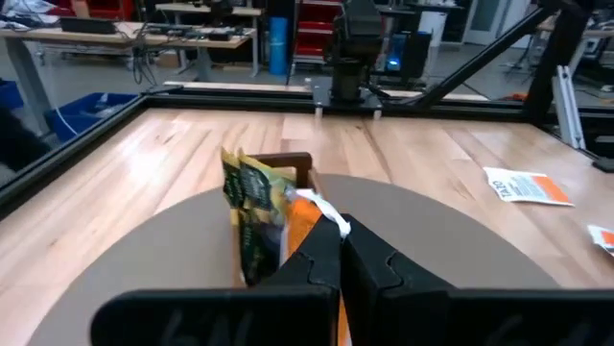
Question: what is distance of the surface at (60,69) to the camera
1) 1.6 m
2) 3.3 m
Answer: 2) 3.3 m

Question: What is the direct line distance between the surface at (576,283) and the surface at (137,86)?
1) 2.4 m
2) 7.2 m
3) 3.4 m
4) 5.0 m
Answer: 3) 3.4 m

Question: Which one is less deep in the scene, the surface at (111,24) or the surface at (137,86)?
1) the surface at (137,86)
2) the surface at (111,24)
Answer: 2) the surface at (111,24)

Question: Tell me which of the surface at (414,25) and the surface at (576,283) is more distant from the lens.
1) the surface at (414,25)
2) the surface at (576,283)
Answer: 1) the surface at (414,25)

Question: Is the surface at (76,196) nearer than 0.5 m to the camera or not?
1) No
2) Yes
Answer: 2) Yes

